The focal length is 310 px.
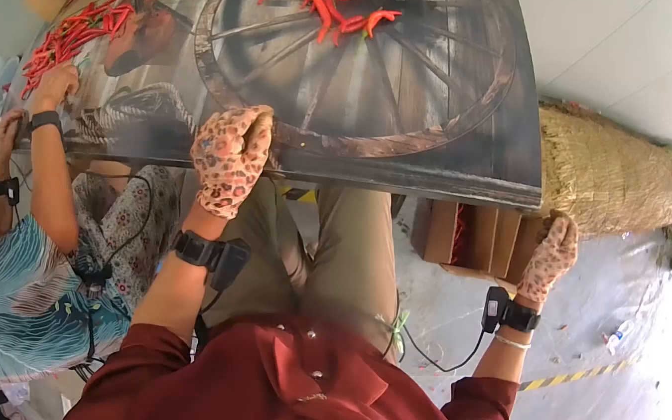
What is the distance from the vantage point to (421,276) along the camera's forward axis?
1050 mm

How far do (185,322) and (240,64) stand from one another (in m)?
0.346

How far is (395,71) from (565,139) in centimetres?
96.8

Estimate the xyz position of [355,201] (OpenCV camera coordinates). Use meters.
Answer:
(0.031, -0.013, 0.495)

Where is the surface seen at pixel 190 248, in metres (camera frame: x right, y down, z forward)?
(-0.172, 0.046, 0.333)

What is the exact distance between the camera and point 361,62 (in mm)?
366

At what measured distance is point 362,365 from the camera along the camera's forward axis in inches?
9.92

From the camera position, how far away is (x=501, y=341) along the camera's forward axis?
0.371m

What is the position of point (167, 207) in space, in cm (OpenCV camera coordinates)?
(-38.6, -0.7, 62.9)

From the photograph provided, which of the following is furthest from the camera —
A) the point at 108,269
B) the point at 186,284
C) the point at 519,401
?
the point at 519,401

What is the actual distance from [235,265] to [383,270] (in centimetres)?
24.6

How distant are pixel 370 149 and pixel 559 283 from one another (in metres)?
1.179

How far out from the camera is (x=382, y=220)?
1.646ft

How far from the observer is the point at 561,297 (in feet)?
3.321

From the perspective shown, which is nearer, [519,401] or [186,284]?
[186,284]

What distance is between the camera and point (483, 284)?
1.025 metres

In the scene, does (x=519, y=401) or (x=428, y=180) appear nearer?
(x=428, y=180)

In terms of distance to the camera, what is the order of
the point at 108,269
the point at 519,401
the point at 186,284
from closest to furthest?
the point at 186,284 < the point at 108,269 < the point at 519,401

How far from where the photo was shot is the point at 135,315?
0.308 m

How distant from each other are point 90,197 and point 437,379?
4.314 ft

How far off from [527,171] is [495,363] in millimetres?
279

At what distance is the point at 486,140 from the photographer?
351 mm

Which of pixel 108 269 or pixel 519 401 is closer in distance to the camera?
pixel 108 269
